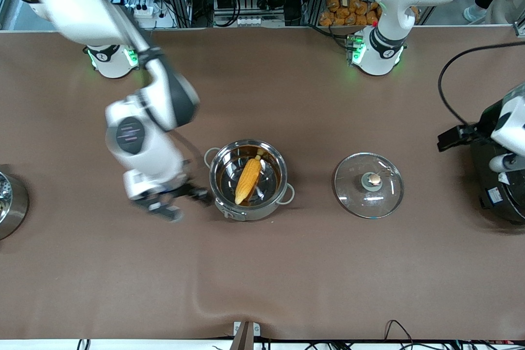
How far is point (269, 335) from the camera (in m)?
0.935
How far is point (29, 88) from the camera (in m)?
1.275
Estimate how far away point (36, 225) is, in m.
1.083
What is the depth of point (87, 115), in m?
1.224
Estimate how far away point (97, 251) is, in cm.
104.7
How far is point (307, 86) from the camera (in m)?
1.248
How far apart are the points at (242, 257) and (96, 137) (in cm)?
69.7
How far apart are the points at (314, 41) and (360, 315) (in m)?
1.036
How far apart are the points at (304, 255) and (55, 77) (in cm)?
118.7
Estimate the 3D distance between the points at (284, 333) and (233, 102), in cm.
80.9
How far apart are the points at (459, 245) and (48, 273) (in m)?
1.318
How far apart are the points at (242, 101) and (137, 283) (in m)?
0.738
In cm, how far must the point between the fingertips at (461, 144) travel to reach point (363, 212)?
43.0
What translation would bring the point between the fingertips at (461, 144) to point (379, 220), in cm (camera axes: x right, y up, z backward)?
-1.7, -21.5, -37.3
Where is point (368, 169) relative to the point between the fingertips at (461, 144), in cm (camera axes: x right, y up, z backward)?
-3.2, -4.5, -42.9
